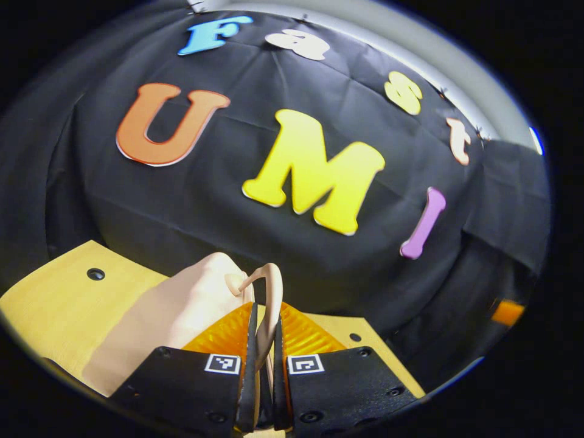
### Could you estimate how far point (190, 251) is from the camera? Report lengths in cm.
44.3 cm.

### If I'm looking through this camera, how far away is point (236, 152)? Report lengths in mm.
411 mm.

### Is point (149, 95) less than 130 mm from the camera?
No.

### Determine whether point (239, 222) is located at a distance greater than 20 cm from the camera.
Yes.

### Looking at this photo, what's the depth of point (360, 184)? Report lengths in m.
0.511 m.

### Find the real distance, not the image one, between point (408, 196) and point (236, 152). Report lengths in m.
0.560 m.

